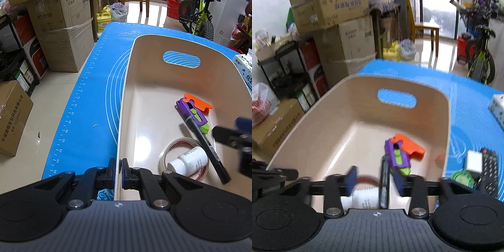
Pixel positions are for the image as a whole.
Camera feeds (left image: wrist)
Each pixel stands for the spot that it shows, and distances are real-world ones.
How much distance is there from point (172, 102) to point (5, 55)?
976mm

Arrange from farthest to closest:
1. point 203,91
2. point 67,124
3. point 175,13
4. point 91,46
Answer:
point 175,13 > point 91,46 > point 203,91 > point 67,124

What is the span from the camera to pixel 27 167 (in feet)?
2.091

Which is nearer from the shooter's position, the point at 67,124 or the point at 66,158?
the point at 66,158

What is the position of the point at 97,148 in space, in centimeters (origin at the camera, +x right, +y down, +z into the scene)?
(-5.0, 3.9, 24.3)

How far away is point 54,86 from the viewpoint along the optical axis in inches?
35.32

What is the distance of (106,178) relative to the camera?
3.57 inches

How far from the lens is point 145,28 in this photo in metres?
0.452

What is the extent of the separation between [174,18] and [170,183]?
2.248 m

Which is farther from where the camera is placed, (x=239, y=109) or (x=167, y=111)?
(x=167, y=111)

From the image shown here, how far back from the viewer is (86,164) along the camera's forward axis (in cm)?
22.9

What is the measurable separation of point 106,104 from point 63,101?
665 millimetres

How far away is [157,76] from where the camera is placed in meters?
0.292

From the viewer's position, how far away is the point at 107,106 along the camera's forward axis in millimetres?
283

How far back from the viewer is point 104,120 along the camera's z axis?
269 millimetres

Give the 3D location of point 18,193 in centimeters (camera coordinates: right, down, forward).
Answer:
(-5.5, 3.5, 5.3)
